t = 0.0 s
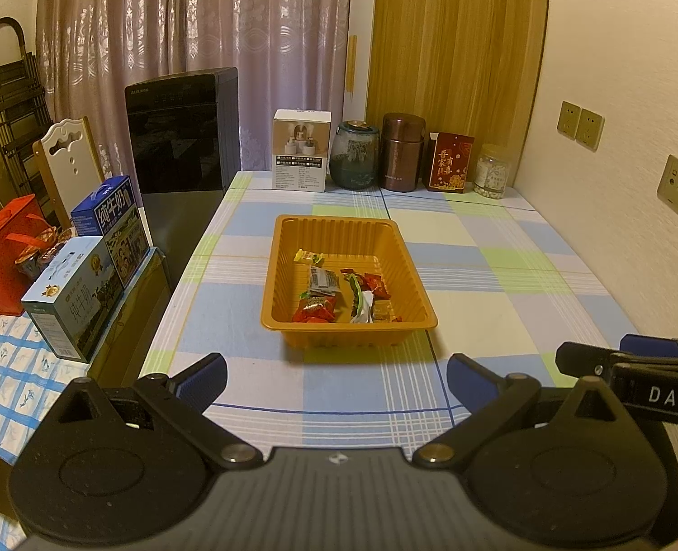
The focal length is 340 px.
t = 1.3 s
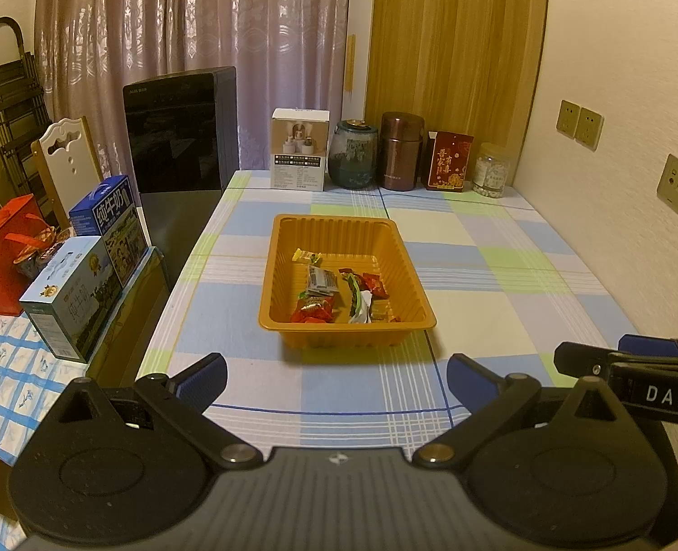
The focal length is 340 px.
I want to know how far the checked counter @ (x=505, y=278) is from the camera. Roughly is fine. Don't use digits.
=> fifty-nine centimetres
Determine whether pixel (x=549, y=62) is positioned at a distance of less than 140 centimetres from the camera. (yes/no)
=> yes
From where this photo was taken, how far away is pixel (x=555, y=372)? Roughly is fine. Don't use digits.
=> forty-one centimetres
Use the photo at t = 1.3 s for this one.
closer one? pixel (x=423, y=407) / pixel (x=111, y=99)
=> pixel (x=423, y=407)
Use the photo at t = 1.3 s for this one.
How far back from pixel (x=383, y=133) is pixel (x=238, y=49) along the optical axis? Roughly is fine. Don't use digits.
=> fifty-three centimetres
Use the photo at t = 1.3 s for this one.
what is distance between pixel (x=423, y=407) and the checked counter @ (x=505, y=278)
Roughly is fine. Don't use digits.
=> thirty-four centimetres
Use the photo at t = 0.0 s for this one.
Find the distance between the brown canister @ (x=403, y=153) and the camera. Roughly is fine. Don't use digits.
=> eighty centimetres
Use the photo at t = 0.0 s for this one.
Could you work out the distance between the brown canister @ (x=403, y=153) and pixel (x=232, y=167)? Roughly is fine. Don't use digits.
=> sixty centimetres
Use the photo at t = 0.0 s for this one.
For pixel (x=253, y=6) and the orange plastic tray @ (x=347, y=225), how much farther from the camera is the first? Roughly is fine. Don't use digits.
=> sixty-one centimetres
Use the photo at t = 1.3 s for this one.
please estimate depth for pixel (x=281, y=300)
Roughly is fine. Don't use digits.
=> forty-seven centimetres
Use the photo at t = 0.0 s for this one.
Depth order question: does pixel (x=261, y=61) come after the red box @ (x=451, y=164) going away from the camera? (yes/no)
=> yes
